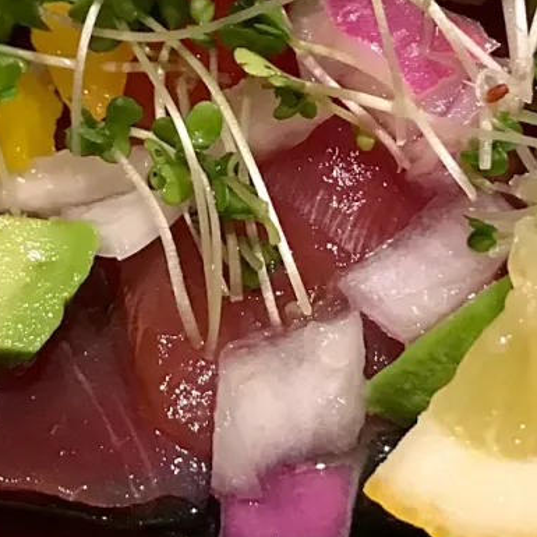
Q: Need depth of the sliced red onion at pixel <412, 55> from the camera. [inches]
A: 7.9 inches
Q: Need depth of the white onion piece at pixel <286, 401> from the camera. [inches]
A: 7.6 inches
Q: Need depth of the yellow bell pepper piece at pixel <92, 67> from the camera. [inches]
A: 8.3 inches
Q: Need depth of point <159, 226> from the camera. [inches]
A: 7.9 inches
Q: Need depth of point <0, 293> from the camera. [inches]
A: 7.7 inches
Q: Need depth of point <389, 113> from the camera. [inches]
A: 7.8 inches
